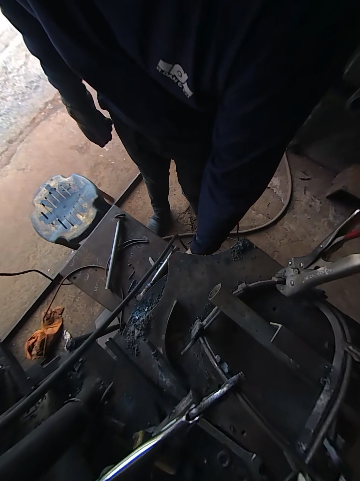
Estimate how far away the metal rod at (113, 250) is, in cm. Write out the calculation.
Opposite edges: (120, 220), (106, 289)
Real span ≈ 25.3 cm
Apparent span = sqrt((120 - 106)^2 + (289 - 220)^2) = 70 px
Focal length ≈ 170 px
Distance from the camera = focal length * real span / apparent span = 170 * 25.3 / 70 = 61.4 cm
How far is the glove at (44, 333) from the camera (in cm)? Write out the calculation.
Opposite edges: (61, 306), (30, 360)
Real span ≈ 38.0 cm
Apparent span = sqrt((61 - 30)^2 + (360 - 306)^2) = 62 px
Distance from the camera = focal length * real span / apparent span = 170 * 38.0 / 62 = 104.2 cm
